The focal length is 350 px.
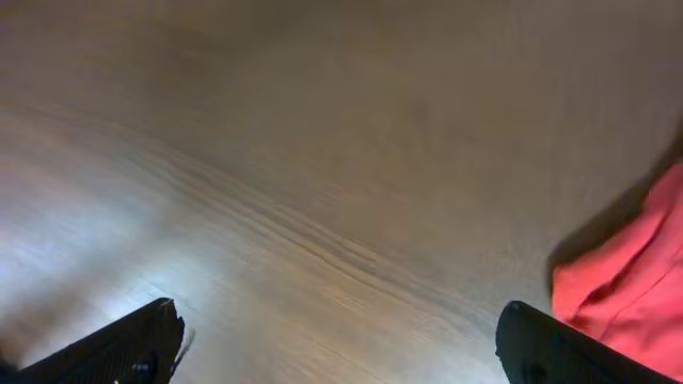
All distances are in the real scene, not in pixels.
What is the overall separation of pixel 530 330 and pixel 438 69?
253mm

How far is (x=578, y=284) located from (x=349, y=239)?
0.175m

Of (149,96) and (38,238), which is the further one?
(38,238)

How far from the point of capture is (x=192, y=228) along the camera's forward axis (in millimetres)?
363

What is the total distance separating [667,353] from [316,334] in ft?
0.849

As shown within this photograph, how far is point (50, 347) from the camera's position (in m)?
0.425

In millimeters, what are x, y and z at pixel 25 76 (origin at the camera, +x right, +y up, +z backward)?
(-417, 153, -457)

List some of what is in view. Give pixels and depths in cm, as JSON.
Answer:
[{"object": "red cloth", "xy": [637, 286], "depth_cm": 22.9}]

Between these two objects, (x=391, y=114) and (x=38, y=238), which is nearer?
(x=391, y=114)

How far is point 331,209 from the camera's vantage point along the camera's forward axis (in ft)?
1.037

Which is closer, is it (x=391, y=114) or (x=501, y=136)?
(x=501, y=136)

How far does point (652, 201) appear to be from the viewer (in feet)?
0.773

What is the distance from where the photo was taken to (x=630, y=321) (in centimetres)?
23.9

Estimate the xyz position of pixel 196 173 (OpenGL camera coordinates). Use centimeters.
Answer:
(-14.9, 1.9, -36.4)

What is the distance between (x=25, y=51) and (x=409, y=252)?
1.836 feet

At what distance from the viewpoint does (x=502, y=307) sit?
0.270m

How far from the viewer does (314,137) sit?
324 mm

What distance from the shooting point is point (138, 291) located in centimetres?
38.4
